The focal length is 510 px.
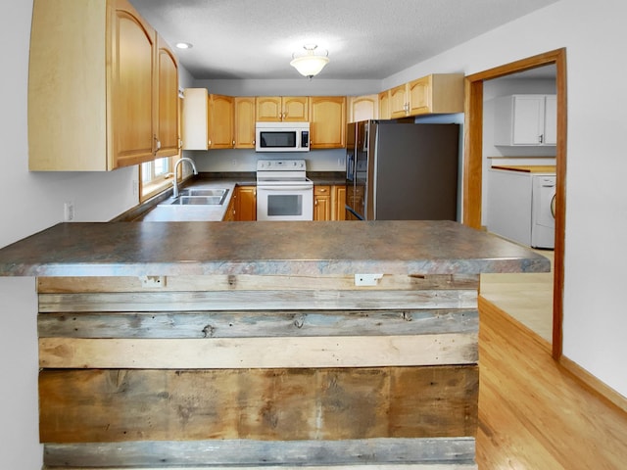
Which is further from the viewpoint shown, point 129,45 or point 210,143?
point 210,143

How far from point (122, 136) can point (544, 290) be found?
162 inches

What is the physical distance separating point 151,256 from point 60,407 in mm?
691

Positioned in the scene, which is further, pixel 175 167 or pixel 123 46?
pixel 175 167

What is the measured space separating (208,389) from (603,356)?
2156 mm

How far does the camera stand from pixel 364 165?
4.96m

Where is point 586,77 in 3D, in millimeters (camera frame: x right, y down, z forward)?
(1496, -862, 2770)

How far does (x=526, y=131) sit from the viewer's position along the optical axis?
6.79 meters

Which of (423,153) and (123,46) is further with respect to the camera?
(423,153)

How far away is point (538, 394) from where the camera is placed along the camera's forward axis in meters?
2.72

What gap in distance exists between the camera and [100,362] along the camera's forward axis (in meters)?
1.66

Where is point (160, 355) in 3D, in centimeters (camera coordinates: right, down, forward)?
(-50, 40, 165)

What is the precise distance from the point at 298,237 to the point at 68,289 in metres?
0.76

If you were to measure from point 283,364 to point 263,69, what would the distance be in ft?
15.3

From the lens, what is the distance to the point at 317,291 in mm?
1652

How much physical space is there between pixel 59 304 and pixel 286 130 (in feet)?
15.9

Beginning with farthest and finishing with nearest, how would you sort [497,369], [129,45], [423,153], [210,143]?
[210,143] > [423,153] > [497,369] > [129,45]

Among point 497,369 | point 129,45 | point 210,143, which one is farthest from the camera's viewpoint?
point 210,143

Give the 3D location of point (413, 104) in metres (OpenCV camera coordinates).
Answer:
(0.95, -1.24, 4.78)

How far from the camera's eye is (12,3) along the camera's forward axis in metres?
1.51

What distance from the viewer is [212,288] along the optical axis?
1.63 m

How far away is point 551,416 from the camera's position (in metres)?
2.50

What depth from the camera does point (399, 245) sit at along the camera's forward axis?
5.19 feet
